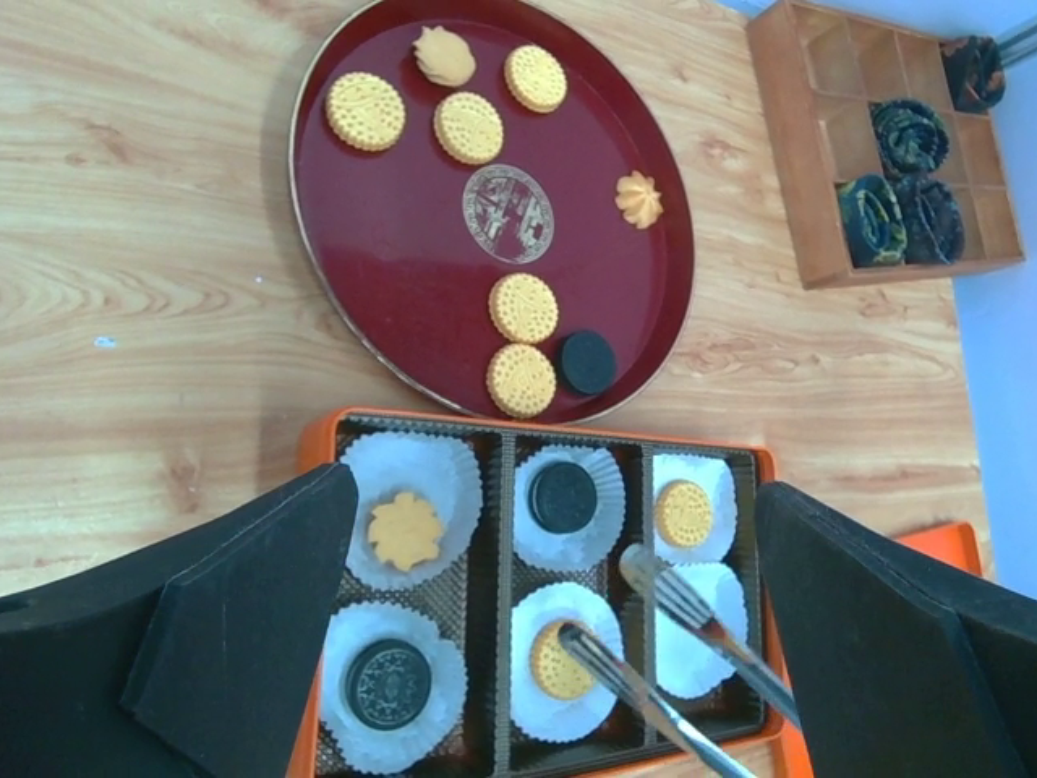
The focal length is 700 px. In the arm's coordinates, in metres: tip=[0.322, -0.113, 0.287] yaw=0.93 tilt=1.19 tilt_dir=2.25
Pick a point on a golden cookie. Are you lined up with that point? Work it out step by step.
Golden cookie: pixel (519, 380)
Going straight down, the gripper lands at: (288, 529)
Error right in the image ≈ 0.129 m
Error up in the image ≈ 0.101 m
Image right, in the arm's axes = (cos(yaw), sin(yaw)) = (cos(0.93), sin(0.93)) = (0.598, 0.802)
Image up, in the arm's axes = (-sin(yaw), cos(yaw)) = (-0.802, 0.598)
Move = error right × image right + error up × image up = 0.129 × (0.598, 0.802) + 0.101 × (-0.802, 0.598) = (-0.004, 0.164) m
New position = tip + move = (0.322, -0.113) + (-0.004, 0.164) = (0.318, 0.051) m
Length of the move = √((-0.004)² + 0.164²) = 0.164 m
Lined up (within 0.02 m)? 0.164 ≥ 0.02, so no
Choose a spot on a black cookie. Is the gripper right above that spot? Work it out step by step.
Black cookie: pixel (386, 688)
Going straight down, the gripper lands at: (288, 529)
Error right in the image ≈ 0.056 m
Error up in the image ≈ -0.082 m
Image right, in the arm's axes = (cos(yaw), sin(yaw)) = (cos(0.93), sin(0.93)) = (0.598, 0.802)
Image up, in the arm's axes = (-sin(yaw), cos(yaw)) = (-0.802, 0.598)
Move = error right × image right + error up × image up = 0.056 × (0.598, 0.802) + (-0.082) × (-0.802, 0.598) = (0.099, -0.004) m
New position = tip + move = (0.322, -0.113) + (0.099, -0.004) = (0.421, -0.117) m
Length of the move = √(0.099² + (-0.004)²) = 0.099 m
Lined up (within 0.02 m)? 0.099 ≥ 0.02, so no
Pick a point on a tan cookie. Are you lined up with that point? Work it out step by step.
Tan cookie: pixel (467, 122)
Going straight down, the gripper lands at: (288, 529)
Error right in the image ≈ 0.079 m
Error up in the image ≈ 0.269 m
Image right, in the arm's axes = (cos(yaw), sin(yaw)) = (cos(0.93), sin(0.93)) = (0.598, 0.802)
Image up, in the arm's axes = (-sin(yaw), cos(yaw)) = (-0.802, 0.598)
Move = error right × image right + error up × image up = 0.079 × (0.598, 0.802) + 0.269 × (-0.802, 0.598) = (-0.168, 0.224) m
New position = tip + move = (0.322, -0.113) + (-0.168, 0.224) = (0.154, 0.111) m
Length of the move = √((-0.168)² + 0.224²) = 0.280 m
Lined up (within 0.02 m)? 0.280 ≥ 0.02, so no
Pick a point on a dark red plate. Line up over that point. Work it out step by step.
Dark red plate: pixel (396, 206)
Going straight down, the gripper lands at: (288, 529)
Error right in the image ≈ 0.040 m
Error up in the image ≈ 0.201 m
Image right, in the arm's axes = (cos(yaw), sin(yaw)) = (cos(0.93), sin(0.93)) = (0.598, 0.802)
Image up, in the arm's axes = (-sin(yaw), cos(yaw)) = (-0.802, 0.598)
Move = error right × image right + error up × image up = 0.040 × (0.598, 0.802) + 0.201 × (-0.802, 0.598) = (-0.137, 0.152) m
New position = tip + move = (0.322, -0.113) + (-0.137, 0.152) = (0.185, 0.039) m
Length of the move = √((-0.137)² + 0.152²) = 0.205 m
Lined up before moving (within 0.02 m)? 0.205 ≥ 0.02, so no
